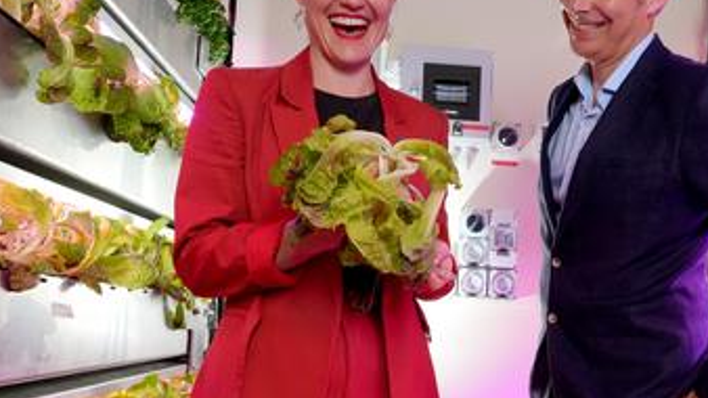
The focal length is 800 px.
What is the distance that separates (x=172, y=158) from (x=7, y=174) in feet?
4.76

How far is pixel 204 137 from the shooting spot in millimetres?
1565

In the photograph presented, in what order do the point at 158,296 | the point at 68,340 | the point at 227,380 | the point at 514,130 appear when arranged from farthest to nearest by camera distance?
the point at 514,130
the point at 158,296
the point at 68,340
the point at 227,380

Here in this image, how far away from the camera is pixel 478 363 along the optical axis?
4.03 m

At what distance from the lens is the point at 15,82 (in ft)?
6.51

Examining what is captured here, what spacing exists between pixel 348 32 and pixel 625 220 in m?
0.71

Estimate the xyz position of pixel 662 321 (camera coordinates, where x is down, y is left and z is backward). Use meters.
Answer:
(0.26, -0.67, -1.66)

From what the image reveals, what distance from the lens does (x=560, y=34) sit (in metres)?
4.26

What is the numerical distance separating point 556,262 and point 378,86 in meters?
0.58

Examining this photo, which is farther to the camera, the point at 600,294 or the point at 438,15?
the point at 438,15

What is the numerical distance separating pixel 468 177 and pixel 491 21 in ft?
2.74

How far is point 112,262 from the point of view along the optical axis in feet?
8.05

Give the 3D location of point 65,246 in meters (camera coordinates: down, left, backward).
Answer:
(0.13, 0.75, -2.21)

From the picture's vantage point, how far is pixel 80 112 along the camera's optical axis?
2399 millimetres

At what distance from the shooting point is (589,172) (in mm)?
1752

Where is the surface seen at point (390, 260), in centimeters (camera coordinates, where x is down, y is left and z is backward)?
(10, -6, -132)

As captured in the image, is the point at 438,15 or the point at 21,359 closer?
the point at 21,359

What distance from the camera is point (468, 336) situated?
4.05m

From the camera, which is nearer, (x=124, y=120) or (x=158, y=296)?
(x=124, y=120)

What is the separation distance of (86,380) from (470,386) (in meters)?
2.09

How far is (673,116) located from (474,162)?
2458 mm

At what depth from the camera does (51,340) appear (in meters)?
2.16

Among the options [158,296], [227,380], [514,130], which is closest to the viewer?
[227,380]
